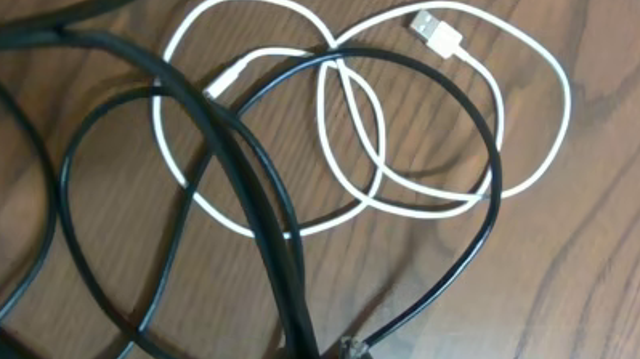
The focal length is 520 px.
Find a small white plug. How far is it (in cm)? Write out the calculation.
Location: (432, 29)
Edge pixels: (416, 18), (456, 49)
Span in pixels = sqrt((456 - 416)^2 + (49 - 18)^2) = 51 px
Actual span: about 2.6 cm
Depth = focal length * actual span / span in pixels = 520 * 2.6 / 51 = 26.5 cm
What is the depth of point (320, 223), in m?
0.251
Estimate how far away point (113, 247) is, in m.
0.236
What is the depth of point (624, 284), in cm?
27.2
